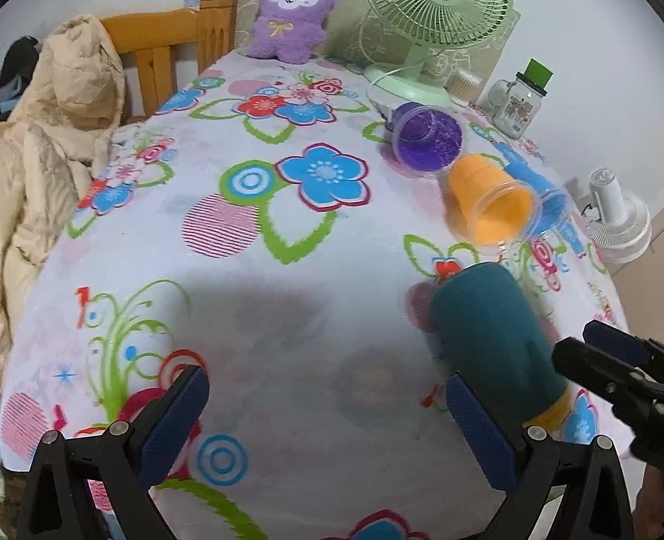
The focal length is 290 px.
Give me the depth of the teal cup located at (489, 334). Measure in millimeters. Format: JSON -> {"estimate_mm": 136}
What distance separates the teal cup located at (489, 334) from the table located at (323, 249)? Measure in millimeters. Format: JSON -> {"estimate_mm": 123}
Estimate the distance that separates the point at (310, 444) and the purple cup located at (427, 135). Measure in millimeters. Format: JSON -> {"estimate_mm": 335}
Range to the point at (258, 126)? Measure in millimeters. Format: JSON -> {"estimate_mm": 273}
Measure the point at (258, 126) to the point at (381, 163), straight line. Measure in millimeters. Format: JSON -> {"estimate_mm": 136}
